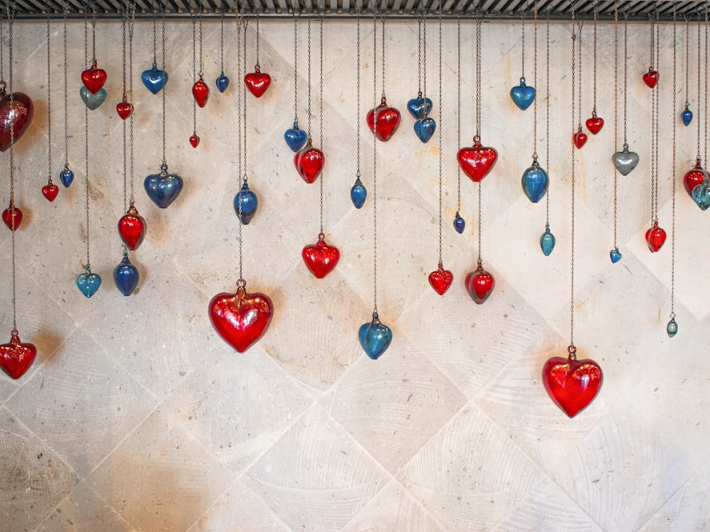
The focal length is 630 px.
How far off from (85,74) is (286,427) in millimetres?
1153

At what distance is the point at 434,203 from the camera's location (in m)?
1.89

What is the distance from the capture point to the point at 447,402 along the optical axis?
188 cm

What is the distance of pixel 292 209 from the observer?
6.14 feet

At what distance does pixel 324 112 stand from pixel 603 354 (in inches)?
43.4

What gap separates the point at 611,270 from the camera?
1.90 meters

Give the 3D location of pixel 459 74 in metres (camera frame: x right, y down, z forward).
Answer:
(0.31, -0.57, 1.88)

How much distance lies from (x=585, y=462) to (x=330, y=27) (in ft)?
4.92

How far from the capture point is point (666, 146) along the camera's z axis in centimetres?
191

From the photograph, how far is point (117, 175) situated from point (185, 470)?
34.7 inches

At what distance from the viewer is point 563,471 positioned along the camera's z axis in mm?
1885

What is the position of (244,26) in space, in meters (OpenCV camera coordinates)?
(-0.32, -0.70, 1.86)

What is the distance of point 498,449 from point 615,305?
0.56 m

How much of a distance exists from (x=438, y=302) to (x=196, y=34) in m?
1.06

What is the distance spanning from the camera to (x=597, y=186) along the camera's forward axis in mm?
1901

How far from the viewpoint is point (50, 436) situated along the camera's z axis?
1846 mm

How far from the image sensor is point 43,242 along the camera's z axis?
1851 millimetres

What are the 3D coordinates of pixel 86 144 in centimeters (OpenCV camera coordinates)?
(-78, -36, 186)
